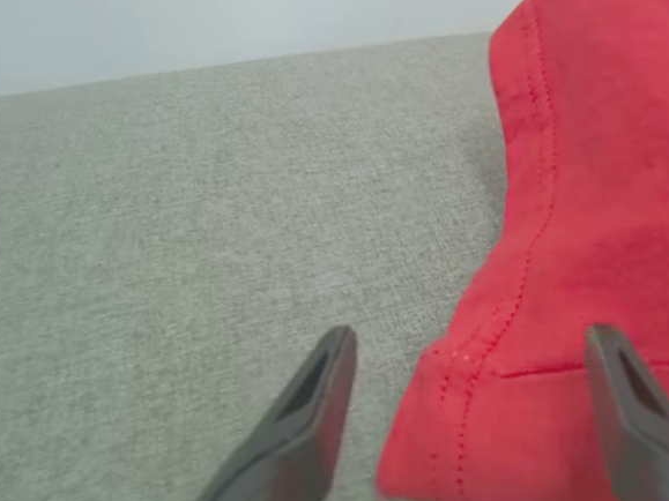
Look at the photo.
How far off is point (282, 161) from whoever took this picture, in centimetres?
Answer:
Close to 22.0 cm.
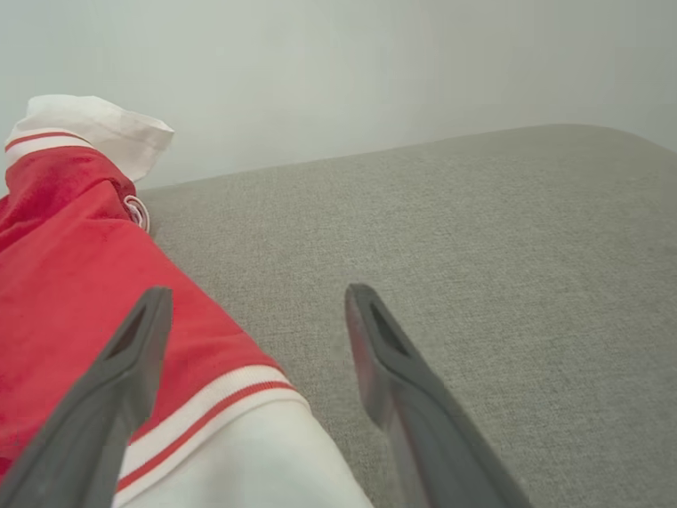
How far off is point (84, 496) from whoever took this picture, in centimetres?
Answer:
Close to 5.7 cm.
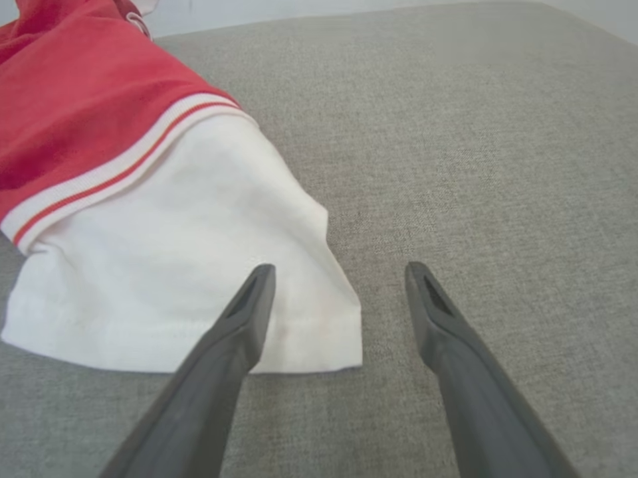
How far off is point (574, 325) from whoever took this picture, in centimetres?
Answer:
Close to 10.9 cm.
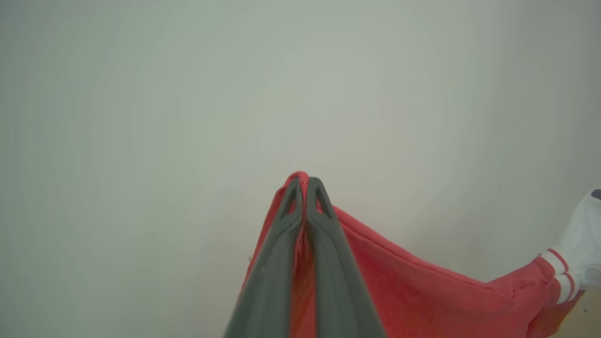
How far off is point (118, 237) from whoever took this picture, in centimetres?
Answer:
Close to 23.3 cm.
